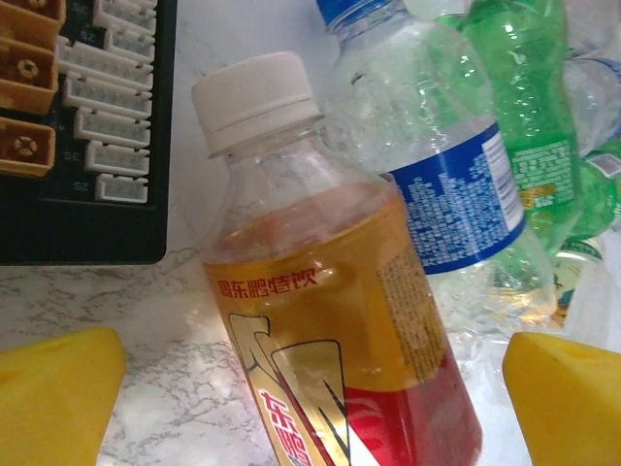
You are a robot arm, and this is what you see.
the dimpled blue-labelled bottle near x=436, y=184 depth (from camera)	12.8 cm
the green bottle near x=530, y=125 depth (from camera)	16.6 cm
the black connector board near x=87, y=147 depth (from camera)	8.5 cm
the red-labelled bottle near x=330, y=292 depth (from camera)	8.3 cm
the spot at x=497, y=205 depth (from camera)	13.1 cm
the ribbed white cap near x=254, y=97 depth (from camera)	8.6 cm
